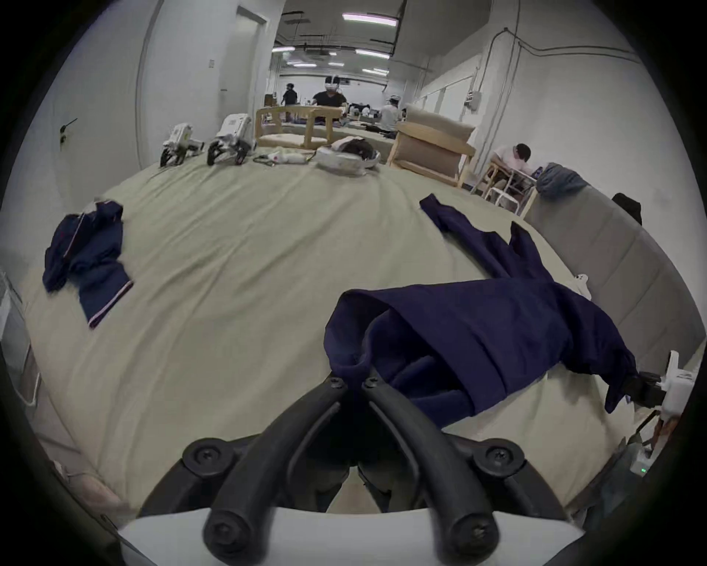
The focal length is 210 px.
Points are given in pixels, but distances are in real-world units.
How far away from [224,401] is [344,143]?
69.6 cm

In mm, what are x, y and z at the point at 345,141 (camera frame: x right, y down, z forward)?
(-26, -446, 562)

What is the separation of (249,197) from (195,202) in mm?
125

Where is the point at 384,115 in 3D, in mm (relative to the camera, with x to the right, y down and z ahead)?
(660, -3579, 3507)

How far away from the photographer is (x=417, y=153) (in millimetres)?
1127

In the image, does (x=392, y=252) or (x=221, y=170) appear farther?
(x=221, y=170)

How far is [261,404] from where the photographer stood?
14.2 cm

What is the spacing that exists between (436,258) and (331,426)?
322mm

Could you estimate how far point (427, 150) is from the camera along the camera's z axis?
106.8cm

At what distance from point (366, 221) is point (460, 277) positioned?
197 mm

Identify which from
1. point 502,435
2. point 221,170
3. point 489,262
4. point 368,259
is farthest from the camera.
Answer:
point 221,170

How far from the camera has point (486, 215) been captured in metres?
0.65

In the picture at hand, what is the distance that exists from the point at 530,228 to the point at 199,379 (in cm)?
127.1

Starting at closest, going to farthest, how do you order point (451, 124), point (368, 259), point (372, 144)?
point (368, 259), point (451, 124), point (372, 144)

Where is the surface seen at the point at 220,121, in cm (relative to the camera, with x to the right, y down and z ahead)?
(-166.8, -204.4, 174.4)

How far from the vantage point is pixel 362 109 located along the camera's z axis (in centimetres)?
491.5

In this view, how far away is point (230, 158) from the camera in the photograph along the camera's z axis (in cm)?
56.8

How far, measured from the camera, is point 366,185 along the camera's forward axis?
1.760 feet

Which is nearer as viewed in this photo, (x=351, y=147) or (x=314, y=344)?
(x=314, y=344)

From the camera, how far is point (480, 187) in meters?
2.71

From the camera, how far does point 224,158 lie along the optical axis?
0.57m

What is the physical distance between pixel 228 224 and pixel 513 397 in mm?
473

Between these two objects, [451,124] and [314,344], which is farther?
[451,124]
